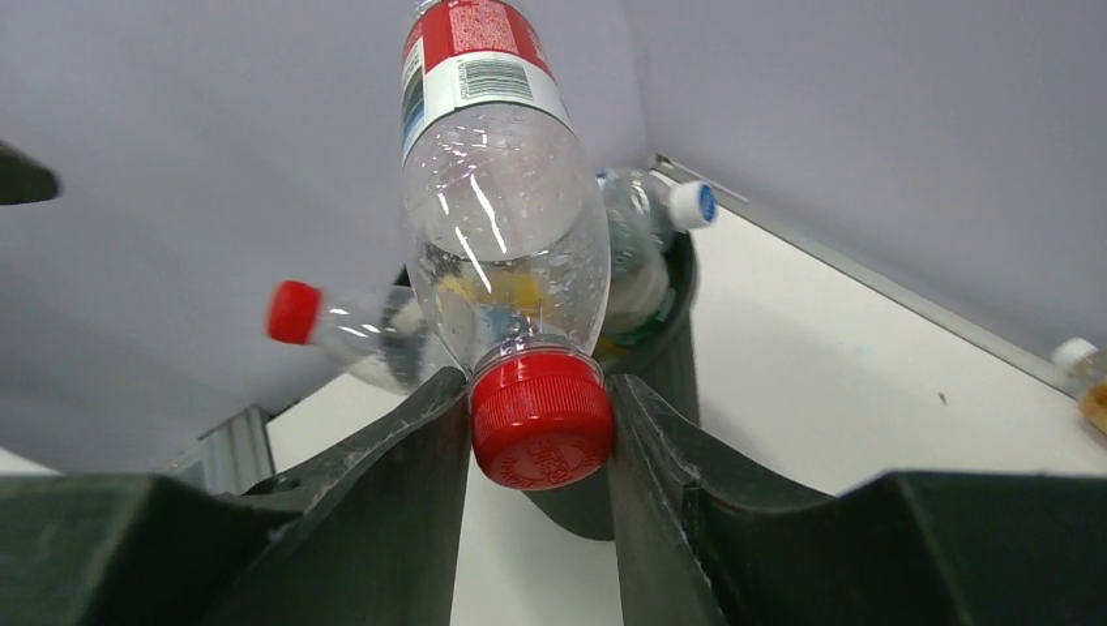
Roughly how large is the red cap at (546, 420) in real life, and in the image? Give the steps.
True size: about 2.9 cm
Endpoints: (471, 425), (612, 416)
Apparent size = sqrt((612 - 471)^2 + (425 - 416)^2) = 141 px
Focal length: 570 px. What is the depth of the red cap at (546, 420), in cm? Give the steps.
Distance from the camera = focal length * true size / apparent size = 570 * 2.9 / 141 = 11.7 cm
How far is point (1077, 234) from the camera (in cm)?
44.7
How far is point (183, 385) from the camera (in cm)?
75.3
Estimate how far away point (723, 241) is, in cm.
75.7
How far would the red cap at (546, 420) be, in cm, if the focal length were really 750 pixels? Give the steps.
Distance from the camera = focal length * true size / apparent size = 750 * 2.9 / 141 = 15.4 cm
